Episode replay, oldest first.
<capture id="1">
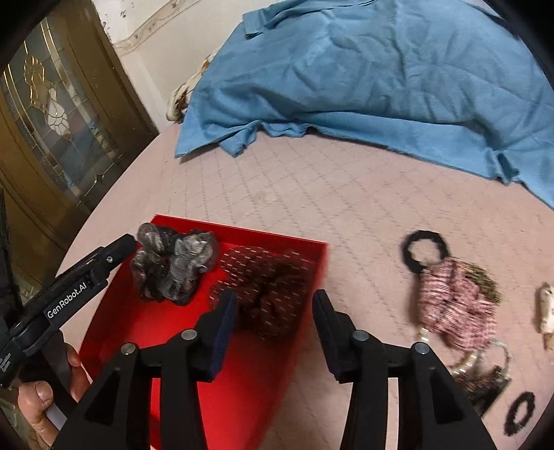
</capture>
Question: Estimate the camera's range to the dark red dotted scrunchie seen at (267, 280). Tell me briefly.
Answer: Looks like 16.9 centimeters.

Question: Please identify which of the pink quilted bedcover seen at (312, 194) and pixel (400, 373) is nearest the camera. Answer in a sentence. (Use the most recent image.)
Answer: That would be pixel (400, 373).

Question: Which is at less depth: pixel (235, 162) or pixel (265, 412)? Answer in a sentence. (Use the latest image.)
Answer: Pretty sure it's pixel (265, 412).

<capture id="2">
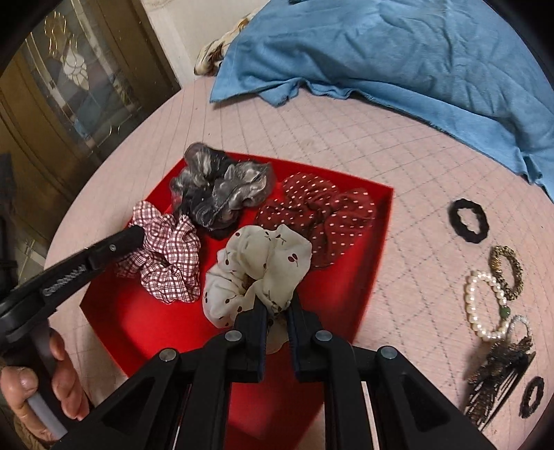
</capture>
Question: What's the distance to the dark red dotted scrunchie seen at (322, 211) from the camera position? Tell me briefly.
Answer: 15.5 centimeters or so.

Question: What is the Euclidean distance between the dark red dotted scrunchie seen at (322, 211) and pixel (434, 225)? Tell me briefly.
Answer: About 12.2 centimeters, straight-line.

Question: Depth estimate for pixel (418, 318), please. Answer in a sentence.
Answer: I'd say 13.1 centimeters.

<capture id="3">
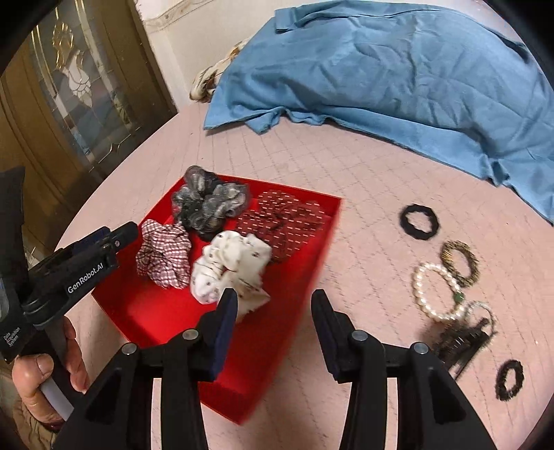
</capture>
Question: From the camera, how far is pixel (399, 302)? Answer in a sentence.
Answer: It's about 17.7 centimeters away.

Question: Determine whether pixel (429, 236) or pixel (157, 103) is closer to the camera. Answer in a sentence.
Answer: Pretty sure it's pixel (429, 236).

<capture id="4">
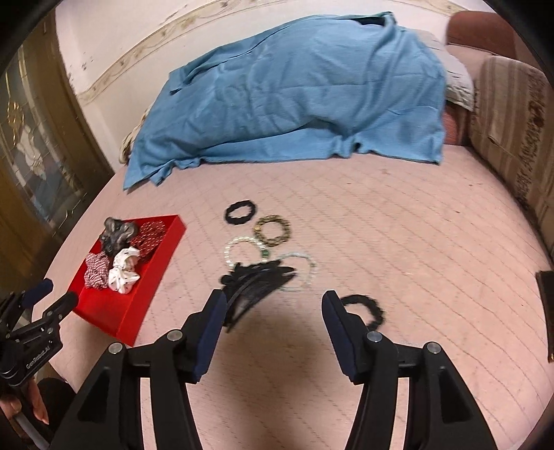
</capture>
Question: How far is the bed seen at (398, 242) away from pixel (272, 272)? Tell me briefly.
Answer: Roughly 17.9 centimeters in a straight line.

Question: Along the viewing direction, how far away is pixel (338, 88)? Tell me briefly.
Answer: Close to 37.2 centimeters.

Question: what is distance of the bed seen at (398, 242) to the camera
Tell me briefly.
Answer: About 26.0 centimeters from the camera.

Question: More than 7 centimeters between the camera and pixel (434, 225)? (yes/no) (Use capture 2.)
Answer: Yes.

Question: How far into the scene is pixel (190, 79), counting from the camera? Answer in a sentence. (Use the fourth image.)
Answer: It's 61.1 centimeters away.

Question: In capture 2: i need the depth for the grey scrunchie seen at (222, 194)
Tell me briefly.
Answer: 16.0 centimeters or so.

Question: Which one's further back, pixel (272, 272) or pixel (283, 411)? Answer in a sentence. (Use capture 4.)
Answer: The farther one is pixel (272, 272).

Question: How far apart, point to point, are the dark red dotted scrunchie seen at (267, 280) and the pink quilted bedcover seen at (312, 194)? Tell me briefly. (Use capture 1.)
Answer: Roughly 14.5 centimeters.

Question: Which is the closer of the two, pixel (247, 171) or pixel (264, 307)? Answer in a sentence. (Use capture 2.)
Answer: Pixel (264, 307) sits closer.

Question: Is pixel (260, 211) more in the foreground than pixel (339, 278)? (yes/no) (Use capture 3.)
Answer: No.

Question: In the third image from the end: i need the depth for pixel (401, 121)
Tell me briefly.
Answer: Close to 25.8 centimeters.

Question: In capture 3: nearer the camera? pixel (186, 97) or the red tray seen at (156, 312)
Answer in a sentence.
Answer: That would be the red tray seen at (156, 312).

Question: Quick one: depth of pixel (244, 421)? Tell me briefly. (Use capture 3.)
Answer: Looks like 11.3 centimeters.

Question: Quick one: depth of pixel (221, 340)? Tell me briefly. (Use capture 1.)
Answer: 8.0 centimeters.

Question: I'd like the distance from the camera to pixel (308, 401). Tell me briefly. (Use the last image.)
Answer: Depth: 15.8 centimeters.

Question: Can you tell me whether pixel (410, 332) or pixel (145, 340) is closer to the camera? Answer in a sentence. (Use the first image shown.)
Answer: Pixel (410, 332) is the nearer one.

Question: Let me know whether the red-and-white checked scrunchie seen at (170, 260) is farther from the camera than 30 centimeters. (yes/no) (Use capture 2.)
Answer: No.

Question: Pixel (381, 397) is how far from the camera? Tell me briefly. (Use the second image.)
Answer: Depth: 4.9 centimeters.

